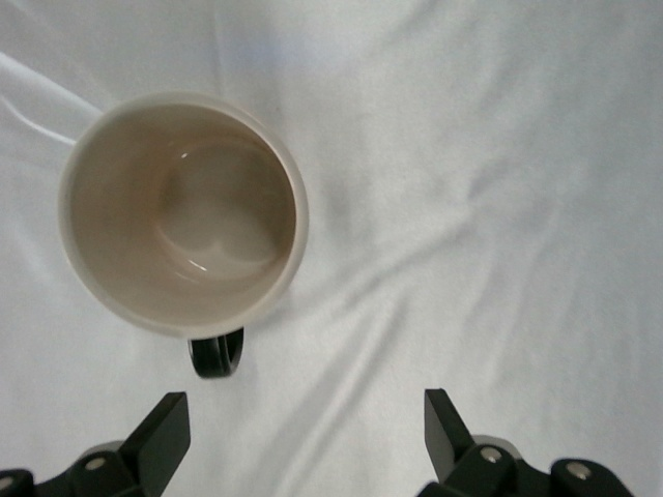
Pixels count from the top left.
how much farther the spot at (518,288) is than the mug seen at (182,213):
3.6 cm
estimated depth of the spot at (95,285):
14.2 cm
distance from camera to the spot at (50,414):
23.9 cm
depth to the spot at (401,314):
25.1 cm
